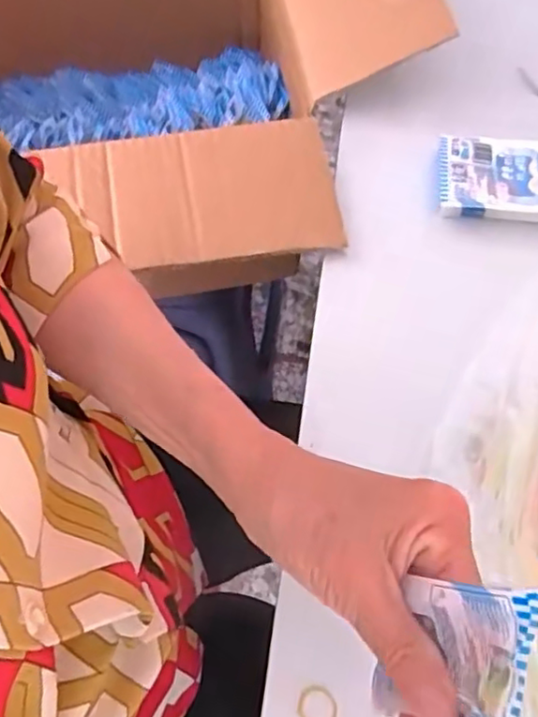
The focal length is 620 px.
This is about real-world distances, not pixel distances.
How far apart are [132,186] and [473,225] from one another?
259 mm

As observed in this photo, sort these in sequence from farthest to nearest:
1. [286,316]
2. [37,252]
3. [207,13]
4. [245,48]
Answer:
[286,316] > [245,48] > [207,13] > [37,252]

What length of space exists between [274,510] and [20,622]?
0.317 feet

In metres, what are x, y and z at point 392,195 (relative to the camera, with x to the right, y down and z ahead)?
(0.096, -0.127, 0.476)

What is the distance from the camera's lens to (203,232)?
0.445 m

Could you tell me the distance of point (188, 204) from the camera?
17.95 inches

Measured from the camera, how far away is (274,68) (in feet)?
2.067

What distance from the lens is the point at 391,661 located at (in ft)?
0.712

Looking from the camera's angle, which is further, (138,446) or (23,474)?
(138,446)

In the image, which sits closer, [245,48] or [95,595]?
[95,595]

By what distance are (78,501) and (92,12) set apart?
0.581m

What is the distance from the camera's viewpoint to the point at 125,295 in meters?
0.311

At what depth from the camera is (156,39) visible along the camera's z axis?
0.677 metres

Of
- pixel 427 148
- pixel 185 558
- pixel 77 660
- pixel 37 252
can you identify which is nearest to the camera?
pixel 77 660

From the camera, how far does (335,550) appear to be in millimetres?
228

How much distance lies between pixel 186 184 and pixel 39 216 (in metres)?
0.170

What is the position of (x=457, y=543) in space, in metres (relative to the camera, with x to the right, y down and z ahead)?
(0.070, 0.068, 0.225)

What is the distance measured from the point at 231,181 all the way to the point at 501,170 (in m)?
0.207

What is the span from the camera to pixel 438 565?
22.6 centimetres

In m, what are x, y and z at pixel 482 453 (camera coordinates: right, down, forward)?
(0.119, 0.053, 0.339)

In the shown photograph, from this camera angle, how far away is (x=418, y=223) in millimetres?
462

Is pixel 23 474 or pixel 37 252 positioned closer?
pixel 23 474

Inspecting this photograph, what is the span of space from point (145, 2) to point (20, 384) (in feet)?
1.797
